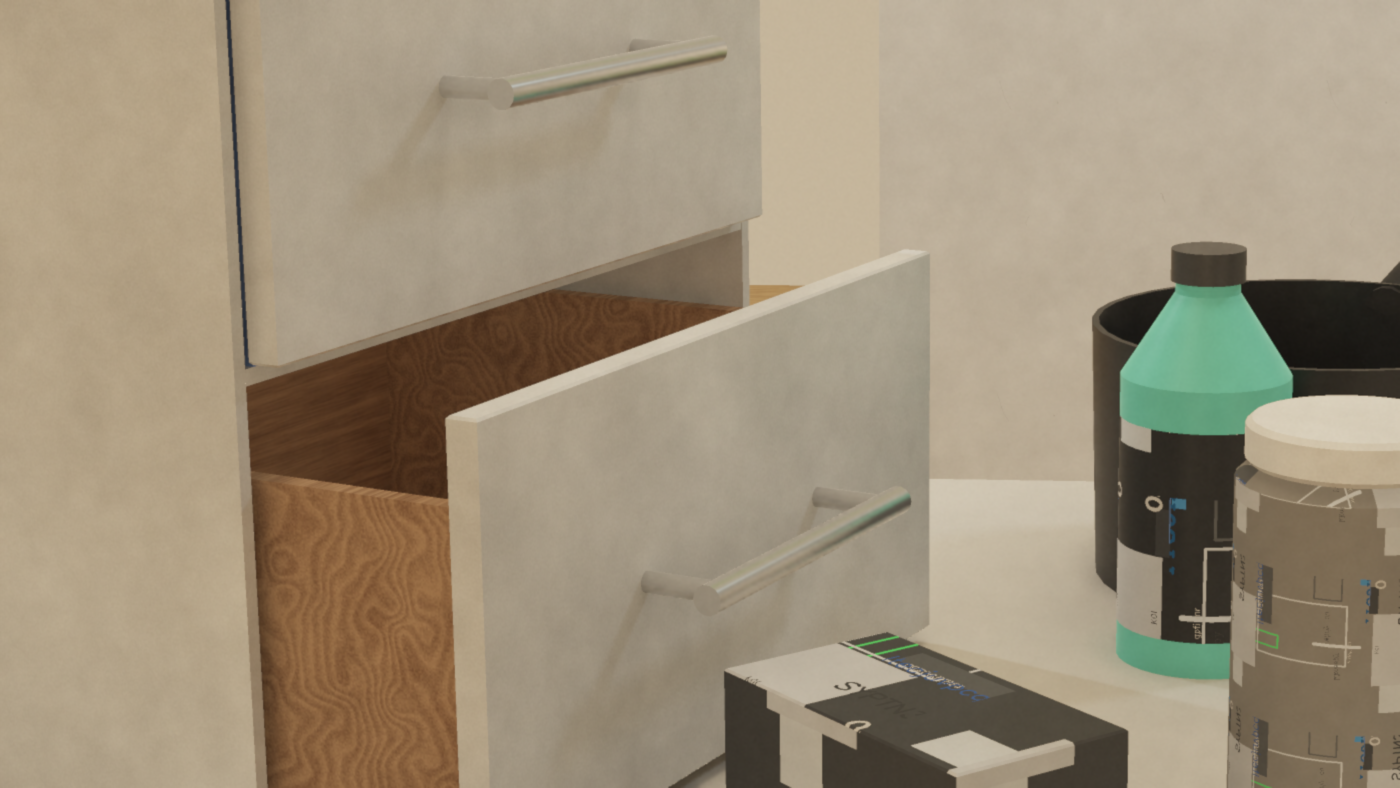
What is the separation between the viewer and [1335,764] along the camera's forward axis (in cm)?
93.8

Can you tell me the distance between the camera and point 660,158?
1.138m

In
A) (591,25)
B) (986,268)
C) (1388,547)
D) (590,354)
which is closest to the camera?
(1388,547)

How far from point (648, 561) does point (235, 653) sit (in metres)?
0.146

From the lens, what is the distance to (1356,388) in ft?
3.894

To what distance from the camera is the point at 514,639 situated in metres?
0.937

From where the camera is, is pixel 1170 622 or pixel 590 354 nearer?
pixel 1170 622

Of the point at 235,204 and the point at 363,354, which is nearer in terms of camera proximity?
the point at 235,204

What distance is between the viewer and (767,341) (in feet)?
3.496

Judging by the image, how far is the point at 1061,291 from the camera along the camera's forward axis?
2.538 m

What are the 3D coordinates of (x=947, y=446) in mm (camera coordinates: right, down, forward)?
(221, 47, 2583)

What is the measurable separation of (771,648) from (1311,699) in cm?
23.2

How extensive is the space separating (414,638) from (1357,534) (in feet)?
0.999

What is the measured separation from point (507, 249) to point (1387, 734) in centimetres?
35.4

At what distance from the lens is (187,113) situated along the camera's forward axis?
928 mm

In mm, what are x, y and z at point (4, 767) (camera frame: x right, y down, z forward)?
(-248, 133, 1032)

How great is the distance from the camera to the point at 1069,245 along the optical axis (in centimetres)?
252.8
